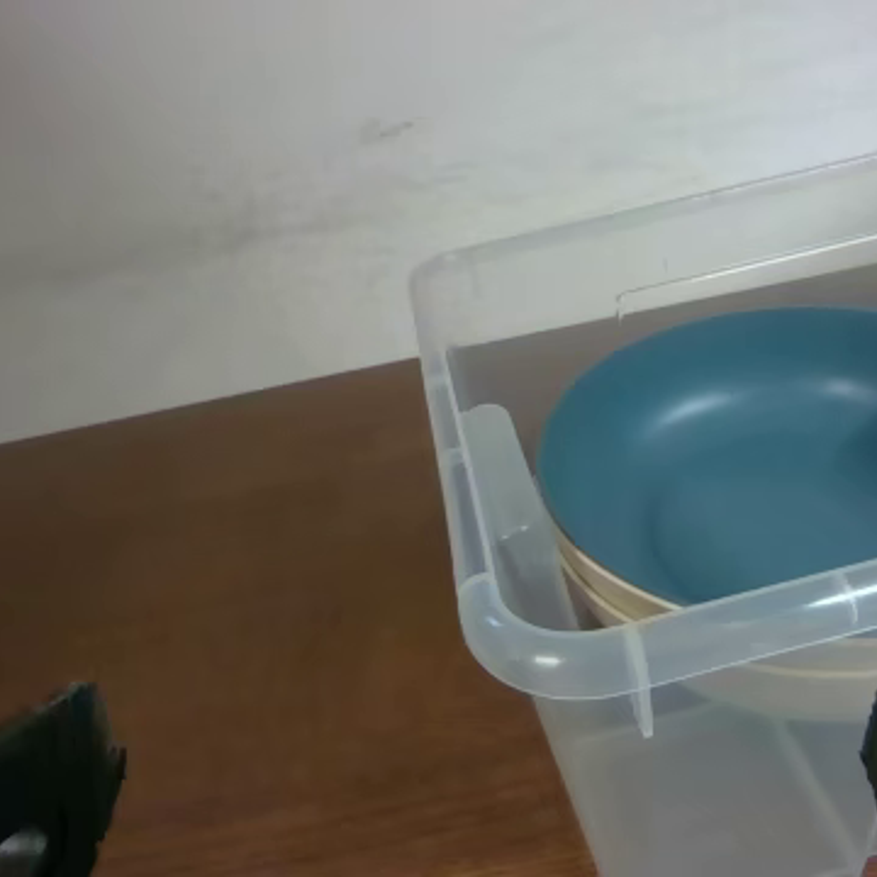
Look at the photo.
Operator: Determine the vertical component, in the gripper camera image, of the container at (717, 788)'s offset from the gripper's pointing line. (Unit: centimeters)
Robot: 14.6 down
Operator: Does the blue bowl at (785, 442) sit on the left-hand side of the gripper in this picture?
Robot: No
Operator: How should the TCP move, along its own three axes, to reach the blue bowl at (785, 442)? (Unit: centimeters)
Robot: 13.5 to the right, then 9.3 down, then 26.4 forward
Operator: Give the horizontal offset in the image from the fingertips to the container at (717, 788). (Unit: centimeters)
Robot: 7.2 to the right
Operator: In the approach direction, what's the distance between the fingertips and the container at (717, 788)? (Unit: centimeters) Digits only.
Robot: 11.3
